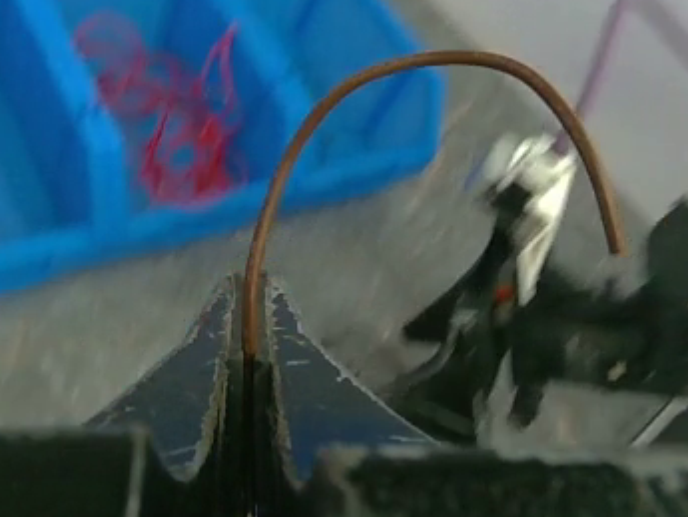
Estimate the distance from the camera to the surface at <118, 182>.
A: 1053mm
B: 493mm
B
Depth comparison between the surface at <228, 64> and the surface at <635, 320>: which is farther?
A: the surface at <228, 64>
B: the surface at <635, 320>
A
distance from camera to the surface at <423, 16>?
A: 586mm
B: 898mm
B
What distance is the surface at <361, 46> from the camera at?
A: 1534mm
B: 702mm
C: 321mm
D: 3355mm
B
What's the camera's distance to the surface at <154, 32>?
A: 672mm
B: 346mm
A
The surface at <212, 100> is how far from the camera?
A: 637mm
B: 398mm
A
